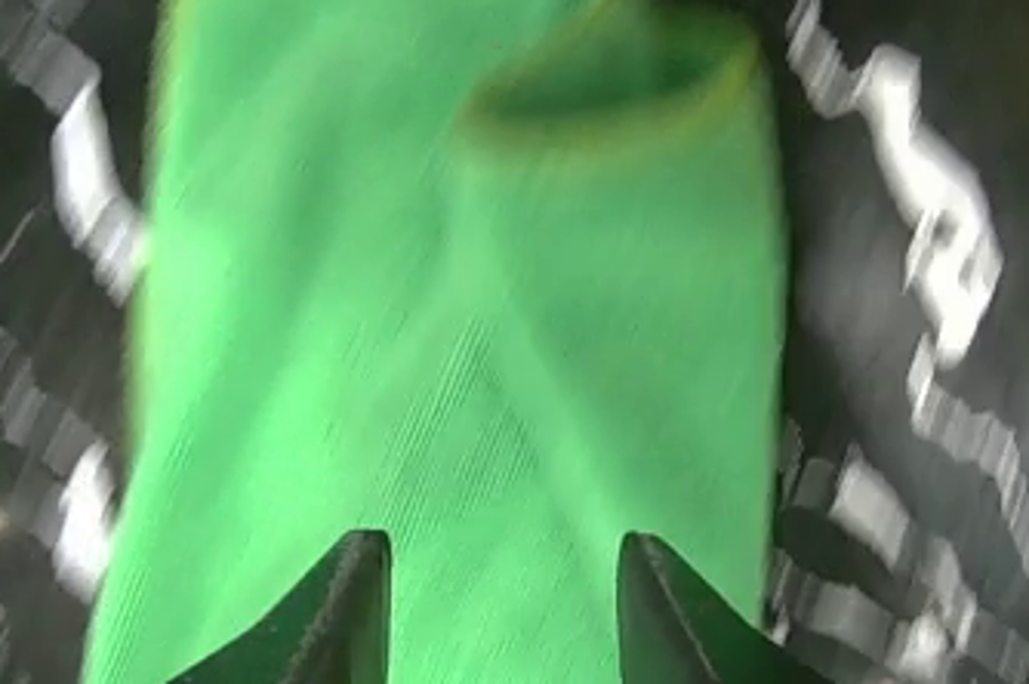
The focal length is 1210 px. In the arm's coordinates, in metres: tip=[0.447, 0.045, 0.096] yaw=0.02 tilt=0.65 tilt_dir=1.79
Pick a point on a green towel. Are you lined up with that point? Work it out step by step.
Green towel: at (463, 288)
Spot straight below the gripper: (562, 421)
Offset right in the image ≈ -0.018 m
Offset up in the image ≈ 0.023 m
Image right, in the arm's axes = (cos(yaw), sin(yaw)) = (cos(0.02), sin(0.02)) = (1.000, 0.020)
Image up, in the arm's axes = (-sin(yaw), cos(yaw)) = (-0.020, 1.000)
Move = offset right * image right + offset up * image up = -0.018 * (1.000, 0.020) + 0.023 * (-0.020, 1.000) = (-0.018, 0.023) m
Target = tip + move = (0.447, 0.045) + (-0.018, 0.023) = (0.429, 0.068) m
Length of the move = sqrt((-0.018)^2 + 0.023^2) = 0.029 m
Lined up (within 0.02 m)? 0.029 >= 0.02, so no
